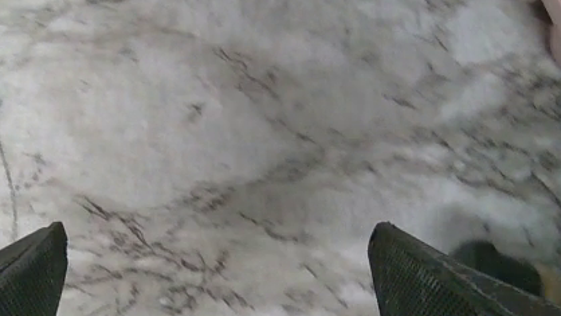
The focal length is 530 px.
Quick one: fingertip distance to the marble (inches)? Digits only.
5

